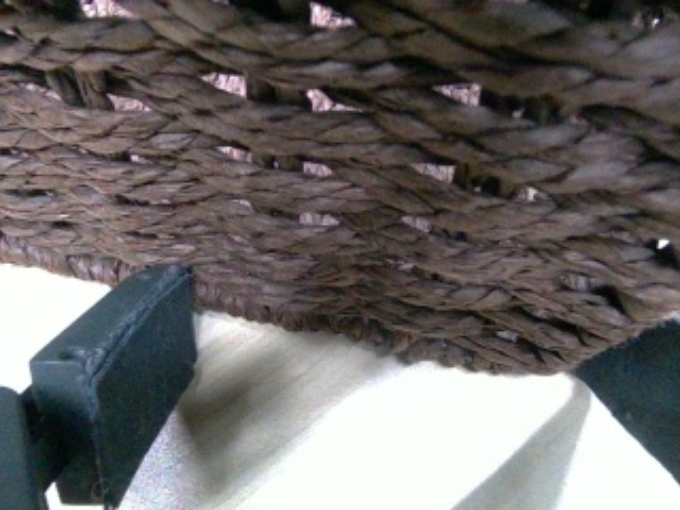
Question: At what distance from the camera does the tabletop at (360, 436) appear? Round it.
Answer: Maybe 10 cm.

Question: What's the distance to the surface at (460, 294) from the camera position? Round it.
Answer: Somewhere near 8 cm.

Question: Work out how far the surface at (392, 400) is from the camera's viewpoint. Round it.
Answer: About 10 cm from the camera.

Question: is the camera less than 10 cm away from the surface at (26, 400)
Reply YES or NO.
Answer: YES

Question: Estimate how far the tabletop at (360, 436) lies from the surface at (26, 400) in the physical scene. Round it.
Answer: My estimate is 6 cm.

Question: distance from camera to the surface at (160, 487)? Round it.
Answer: The surface at (160, 487) sits about 9 cm away.

